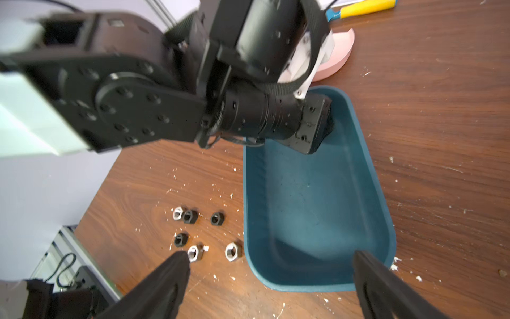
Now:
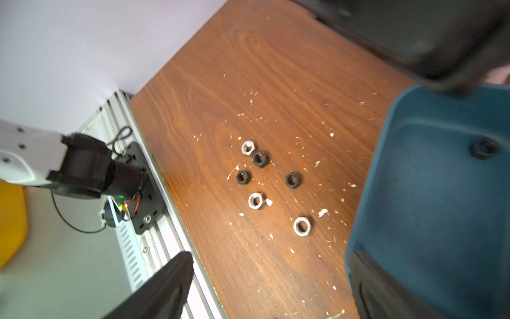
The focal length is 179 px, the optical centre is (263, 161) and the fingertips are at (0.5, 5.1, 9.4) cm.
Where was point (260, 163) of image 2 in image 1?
[189, 220]
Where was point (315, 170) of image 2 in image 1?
[232, 201]
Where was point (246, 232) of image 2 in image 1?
[195, 287]
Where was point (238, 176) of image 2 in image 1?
[176, 241]
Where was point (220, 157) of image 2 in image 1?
[160, 234]
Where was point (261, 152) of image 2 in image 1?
[187, 211]
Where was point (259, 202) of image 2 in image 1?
[196, 252]
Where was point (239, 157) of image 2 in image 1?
[175, 225]
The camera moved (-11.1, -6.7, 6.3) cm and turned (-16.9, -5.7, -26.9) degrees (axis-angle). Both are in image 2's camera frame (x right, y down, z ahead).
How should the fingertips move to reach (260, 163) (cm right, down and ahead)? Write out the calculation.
Same point in image 1: (189, 220)
Lens distortion: small
With the camera's turn undone = (189, 220) rotated by (16.9, 5.7, 26.9) degrees = (205, 133)
Shift in x = 205 - 260 = -55 px
Pixels from centre = 205 - 263 = -58 px
Depth = (focal length × move right - pixels from centre × move ahead) / shift = (179 × (-11.1) - (-58) × 6.3) / (-55) = (-1986.9 - (-365.4)) / (-55) = -1621.5 / (-55) = 29.5 cm
Right of the camera = (x - centre x) × depth / focal length = (260 - 263) × 29.5 / 179 = -0.5 cm
Down from the camera = (y - centre y) × depth / focal length = (163 - 161) × 29.5 / 179 = 0.3 cm
Offset = (right, down, depth) - fingertips = (-0.5, 0.3, 29.5) - (0.5, 5.1, 9.4) = (-1.0, -4.8, 20.1) cm
Is that point where the fingertips would close? no
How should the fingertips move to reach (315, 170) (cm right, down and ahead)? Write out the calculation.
Same point in image 1: (232, 201)
Lens distortion: small
With the camera's turn undone = (232, 201) rotated by (16.9, 5.7, 26.9) degrees = (248, 135)
Shift in x = 248 - 315 = -67 px
Pixels from centre = 248 - 263 = -15 px
Depth = (focal length × move right - pixels from centre × move ahead) / shift = (179 × (-11.1) - (-15) × 6.3) / (-67) = (-1986.9 - (-94.5)) / (-67) = -1892.4 / (-67) = 28.2 cm
Right of the camera = (x - centre x) × depth / focal length = (315 - 263) × 28.2 / 179 = 8.2 cm
Down from the camera = (y - centre y) × depth / focal length = (170 - 161) × 28.2 / 179 = 1.4 cm
Offset = (right, down, depth) - fingertips = (8.2, 1.4, 28.2) - (0.5, 5.1, 9.4) = (7.7, -3.7, 18.8) cm
Is that point where the fingertips would close? no
